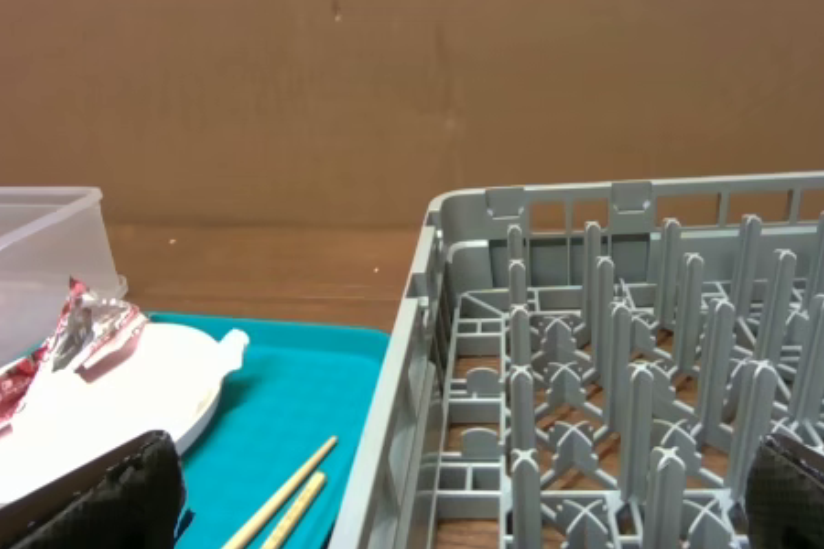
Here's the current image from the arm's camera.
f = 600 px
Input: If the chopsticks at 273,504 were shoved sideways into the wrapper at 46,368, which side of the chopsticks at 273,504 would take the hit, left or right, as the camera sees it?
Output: left
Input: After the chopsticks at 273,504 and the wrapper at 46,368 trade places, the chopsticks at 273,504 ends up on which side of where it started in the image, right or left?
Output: left
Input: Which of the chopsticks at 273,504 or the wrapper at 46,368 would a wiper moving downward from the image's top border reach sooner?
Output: the wrapper
